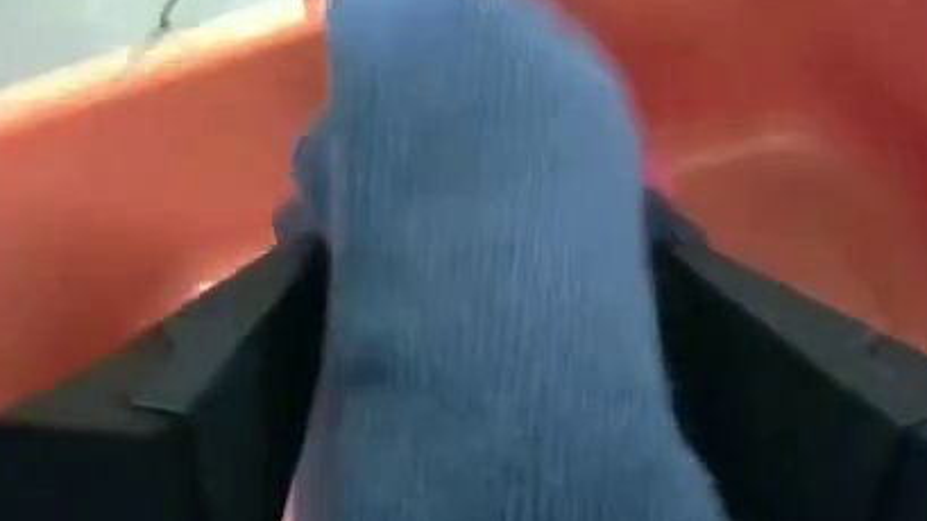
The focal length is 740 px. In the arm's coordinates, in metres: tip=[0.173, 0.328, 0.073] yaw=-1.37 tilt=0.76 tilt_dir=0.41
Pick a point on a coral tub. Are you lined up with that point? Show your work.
Coral tub: pixel (871, 78)
Going straight down, the gripper lands at: (490, 280)
Offset right in the picture: about 0.068 m
Offset up in the picture: about 0.038 m
Picture right, in the arm's axes = (cos(yaw), sin(yaw)) = (cos(-1.37), sin(-1.37)) = (0.199, -0.980)
Picture up, in the arm's axes = (-sin(yaw), cos(yaw)) = (0.980, 0.199)
Move = offset right * picture right + offset up * picture up = 0.068 * (0.199, -0.980) + 0.038 * (0.980, 0.199) = (0.051, -0.059) m
Target = tip + move = (0.173, 0.328) + (0.051, -0.059) = (0.224, 0.269) m
Distance to move = sqrt(0.051^2 + (-0.059)^2) = 0.078 m
Lined up (within 0.02 m)? 0.078 >= 0.02, so no
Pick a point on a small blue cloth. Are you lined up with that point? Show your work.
Small blue cloth: pixel (474, 259)
Going straight down, the gripper lands at: (490, 280)
Offset right in the picture: about 0.002 m
Offset up in the picture: about -0.005 m, after correcting for the viewing angle (in raw pixels, the point is above the landing spot)
Picture right, in the arm's axes = (cos(yaw), sin(yaw)) = (cos(-1.37), sin(-1.37)) = (0.199, -0.980)
Picture up, in the arm's axes = (-sin(yaw), cos(yaw)) = (0.980, 0.199)
Move = offset right * picture right + offset up * picture up = 0.002 * (0.199, -0.980) + (-0.005) * (0.980, 0.199) = (-0.005, -0.003) m
Target = tip + move = (0.173, 0.328) + (-0.005, -0.003) = (0.168, 0.325) m
Distance to move = sqrt((-0.005)^2 + (-0.003)^2) = 0.006 m
Lined up (within 0.02 m)? 0.006 < 0.02, so yes
